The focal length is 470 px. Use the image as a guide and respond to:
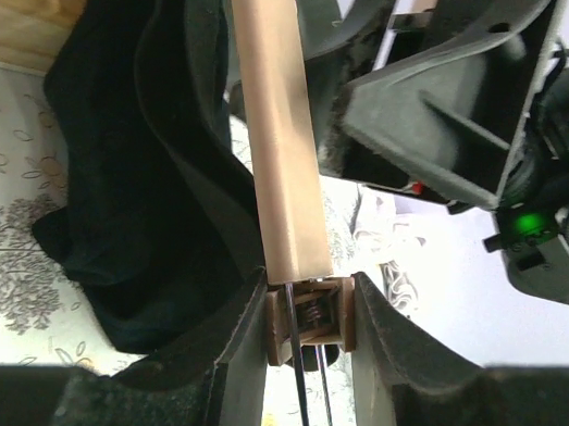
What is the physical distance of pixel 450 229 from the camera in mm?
769

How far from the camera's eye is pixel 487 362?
0.787 m

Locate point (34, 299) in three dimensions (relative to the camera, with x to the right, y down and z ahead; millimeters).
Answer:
(-106, 37, 205)

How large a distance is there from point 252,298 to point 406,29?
0.178 metres

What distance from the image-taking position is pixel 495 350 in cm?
77.9

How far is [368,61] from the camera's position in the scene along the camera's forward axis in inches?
8.76

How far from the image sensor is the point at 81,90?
21.3cm

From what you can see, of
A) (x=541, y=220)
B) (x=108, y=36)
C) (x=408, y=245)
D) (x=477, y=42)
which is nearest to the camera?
(x=477, y=42)

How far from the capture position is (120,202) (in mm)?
225

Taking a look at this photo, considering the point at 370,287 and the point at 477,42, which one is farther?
the point at 477,42

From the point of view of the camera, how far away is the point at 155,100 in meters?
0.213

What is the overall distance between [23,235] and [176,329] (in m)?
0.080

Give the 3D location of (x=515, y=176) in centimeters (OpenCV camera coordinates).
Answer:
(12.9, -2.0, 25.3)

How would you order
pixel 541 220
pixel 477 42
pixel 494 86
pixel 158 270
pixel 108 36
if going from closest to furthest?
pixel 477 42 < pixel 494 86 < pixel 108 36 < pixel 158 270 < pixel 541 220

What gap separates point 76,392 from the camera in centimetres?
3.4

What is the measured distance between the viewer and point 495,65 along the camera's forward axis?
18.0 cm

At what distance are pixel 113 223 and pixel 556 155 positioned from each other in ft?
0.792

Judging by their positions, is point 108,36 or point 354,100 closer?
point 354,100

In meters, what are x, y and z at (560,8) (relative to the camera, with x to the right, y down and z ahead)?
(0.112, -0.083, 0.181)

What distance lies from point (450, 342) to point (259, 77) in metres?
0.785

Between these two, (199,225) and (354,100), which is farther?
(199,225)

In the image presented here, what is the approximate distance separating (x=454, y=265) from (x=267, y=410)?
0.532 m

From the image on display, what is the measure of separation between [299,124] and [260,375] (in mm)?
72
